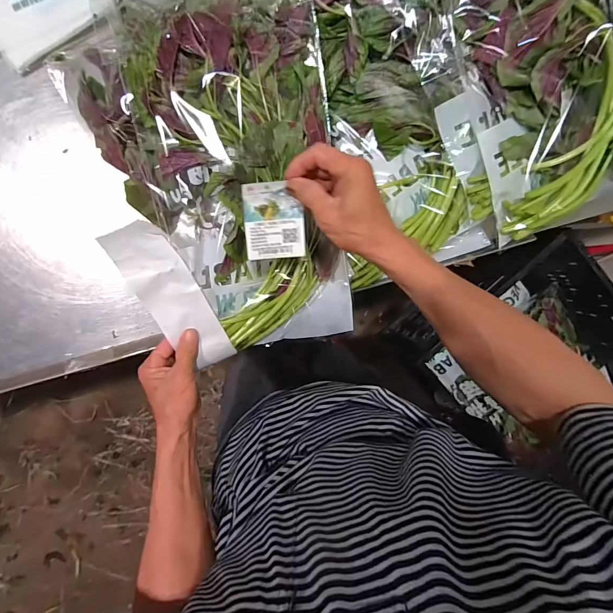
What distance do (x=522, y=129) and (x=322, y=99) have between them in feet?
0.781

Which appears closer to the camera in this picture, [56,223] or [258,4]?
[258,4]

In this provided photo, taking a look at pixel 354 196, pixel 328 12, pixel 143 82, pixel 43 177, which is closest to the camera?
pixel 354 196

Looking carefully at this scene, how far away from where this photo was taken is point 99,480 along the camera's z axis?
129.0 centimetres

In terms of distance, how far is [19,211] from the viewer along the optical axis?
419mm

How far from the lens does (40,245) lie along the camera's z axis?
432 millimetres

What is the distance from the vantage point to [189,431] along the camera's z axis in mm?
385

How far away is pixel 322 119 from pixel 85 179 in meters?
0.319

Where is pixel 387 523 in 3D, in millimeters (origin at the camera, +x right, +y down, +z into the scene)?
(47, 132, 238)

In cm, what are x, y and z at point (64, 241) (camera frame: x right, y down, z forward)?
(-33.3, -9.1, 43.9)

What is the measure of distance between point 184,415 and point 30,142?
1.343ft

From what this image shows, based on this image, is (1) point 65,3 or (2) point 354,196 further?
(1) point 65,3

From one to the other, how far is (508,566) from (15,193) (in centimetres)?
60.7

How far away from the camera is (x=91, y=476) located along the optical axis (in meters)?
1.277

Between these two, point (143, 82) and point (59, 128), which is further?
point (59, 128)

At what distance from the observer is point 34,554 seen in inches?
50.24

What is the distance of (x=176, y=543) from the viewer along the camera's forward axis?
13.87 inches

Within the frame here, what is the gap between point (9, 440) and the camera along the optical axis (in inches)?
46.64

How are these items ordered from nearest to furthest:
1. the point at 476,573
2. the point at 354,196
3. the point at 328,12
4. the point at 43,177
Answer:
the point at 476,573 → the point at 354,196 → the point at 328,12 → the point at 43,177

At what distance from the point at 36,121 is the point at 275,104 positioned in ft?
1.056

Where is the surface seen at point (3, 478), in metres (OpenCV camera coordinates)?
(-1.086, 0.606, 1.205)

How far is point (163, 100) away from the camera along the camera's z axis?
1.127 ft

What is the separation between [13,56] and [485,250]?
67.9cm
